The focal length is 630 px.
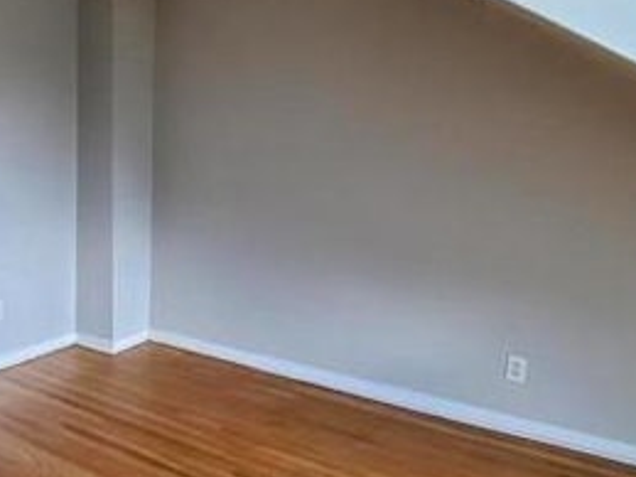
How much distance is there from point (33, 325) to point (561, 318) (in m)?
2.87

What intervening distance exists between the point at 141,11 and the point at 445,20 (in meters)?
1.82

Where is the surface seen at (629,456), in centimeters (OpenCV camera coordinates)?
(130, 93, 316)

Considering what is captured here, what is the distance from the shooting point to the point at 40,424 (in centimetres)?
283

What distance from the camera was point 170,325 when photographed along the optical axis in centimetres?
408

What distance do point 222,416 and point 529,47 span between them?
7.41 ft

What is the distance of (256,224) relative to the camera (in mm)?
3735

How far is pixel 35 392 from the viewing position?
3.17 meters

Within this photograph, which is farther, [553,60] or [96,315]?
[96,315]

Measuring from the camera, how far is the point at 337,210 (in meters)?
3.53

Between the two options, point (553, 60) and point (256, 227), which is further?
point (256, 227)

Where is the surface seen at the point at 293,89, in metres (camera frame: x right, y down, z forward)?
(-0.17, -0.86, 3.53)

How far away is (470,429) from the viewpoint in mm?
3342

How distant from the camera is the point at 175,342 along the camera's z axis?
13.3 ft

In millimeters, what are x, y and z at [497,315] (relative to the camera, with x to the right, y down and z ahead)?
(807, 352, 3296)

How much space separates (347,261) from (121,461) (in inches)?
62.1

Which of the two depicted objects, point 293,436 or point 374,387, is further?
point 374,387

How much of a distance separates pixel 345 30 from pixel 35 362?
262 cm

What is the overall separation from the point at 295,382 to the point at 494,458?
1.11 metres

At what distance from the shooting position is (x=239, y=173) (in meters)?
3.74

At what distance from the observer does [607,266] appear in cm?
308
